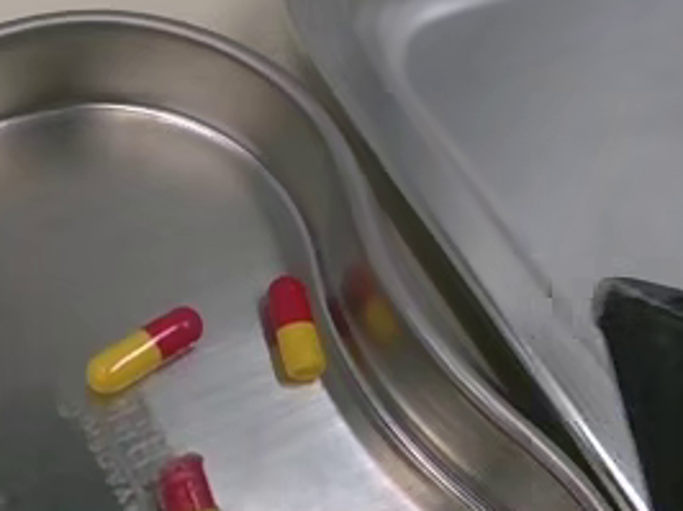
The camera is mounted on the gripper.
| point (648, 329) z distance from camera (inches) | 4 |
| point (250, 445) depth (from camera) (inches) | 7 |
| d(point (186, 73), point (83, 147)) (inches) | 1 |
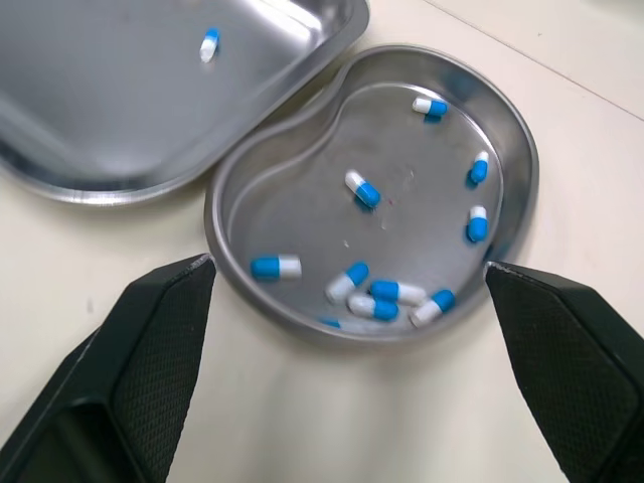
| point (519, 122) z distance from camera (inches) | 8 |
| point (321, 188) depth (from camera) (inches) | 7 |
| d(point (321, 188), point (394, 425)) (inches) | 4 |
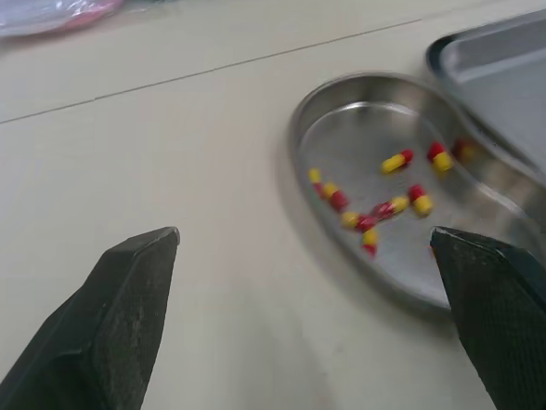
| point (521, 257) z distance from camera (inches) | 3 |
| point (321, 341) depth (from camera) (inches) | 6 |
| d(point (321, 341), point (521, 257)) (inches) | 4 |
